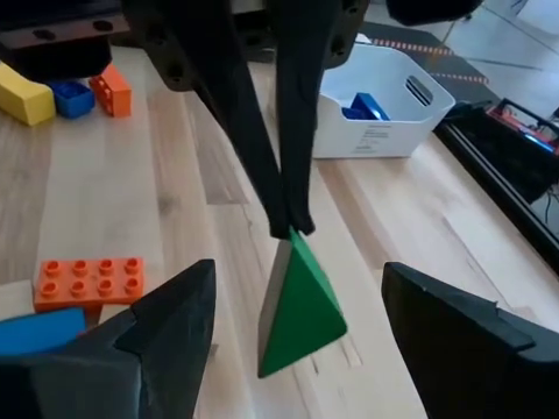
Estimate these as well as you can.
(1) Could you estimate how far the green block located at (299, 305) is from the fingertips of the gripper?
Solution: Around 1.0 cm, I'd say.
